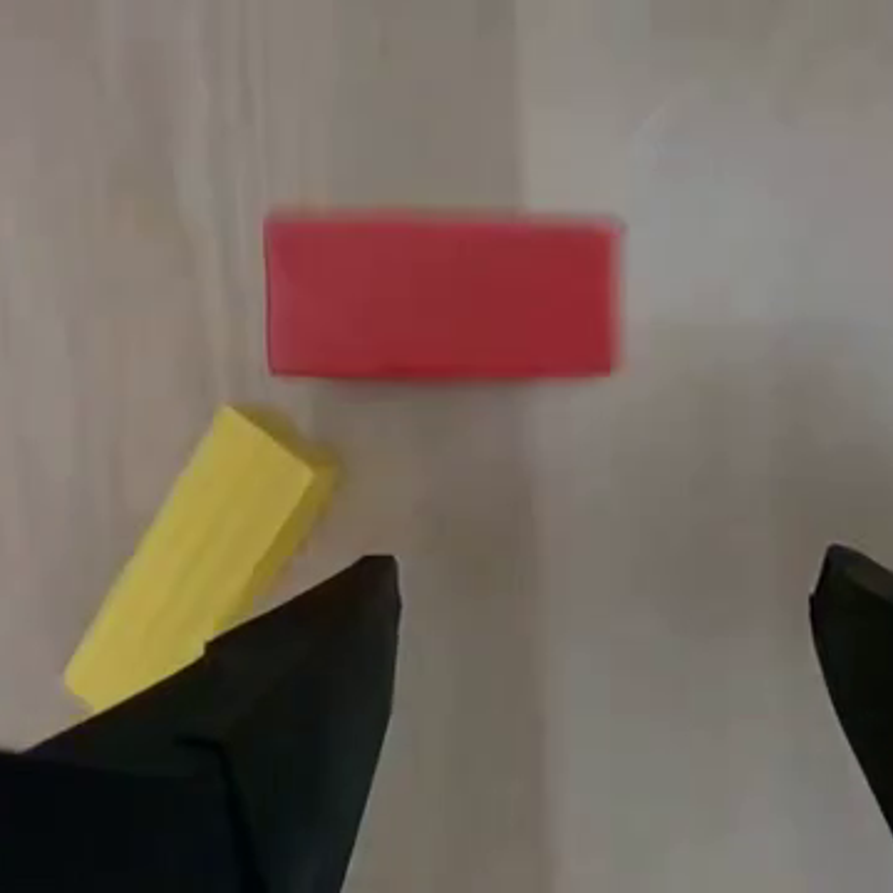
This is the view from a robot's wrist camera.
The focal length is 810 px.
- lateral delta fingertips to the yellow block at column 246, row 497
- left: 6.8 cm
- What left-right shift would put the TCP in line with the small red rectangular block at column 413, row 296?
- left: 3.4 cm
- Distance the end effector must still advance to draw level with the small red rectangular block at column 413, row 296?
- ~5.3 cm
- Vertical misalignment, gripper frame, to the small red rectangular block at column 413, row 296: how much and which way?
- up: 3.0 cm
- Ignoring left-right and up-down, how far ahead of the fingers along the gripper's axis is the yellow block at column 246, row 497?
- ~5.0 cm
